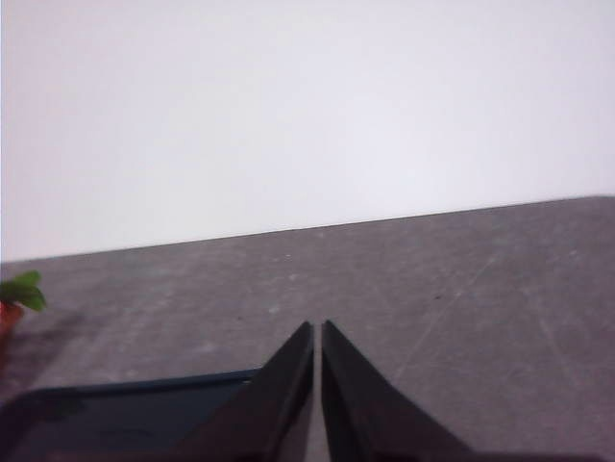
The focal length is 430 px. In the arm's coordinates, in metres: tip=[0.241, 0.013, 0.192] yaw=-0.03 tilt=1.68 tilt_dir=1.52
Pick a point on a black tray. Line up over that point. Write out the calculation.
Black tray: at (116, 419)
Spot straight below the gripper: below the image
Error right in the image: about -0.190 m
Error up in the image: about 0.186 m
Image right, in the arm's axes = (cos(yaw), sin(yaw)) = (cos(-0.03), sin(-0.03)) = (1.000, -0.030)
Image up, in the arm's axes = (-sin(yaw), cos(yaw)) = (0.030, 1.000)
Move = error right * image right + error up * image up = -0.190 * (1.000, -0.030) + 0.186 * (0.030, 1.000) = (-0.184, 0.192) m
New position = tip + move = (0.241, 0.013) + (-0.184, 0.192) = (0.057, 0.205) m
Length of the move = sqrt((-0.184)^2 + 0.192^2) = 0.266 m
Lined up before the move (within 0.02 m)? 0.266 >= 0.02, so no
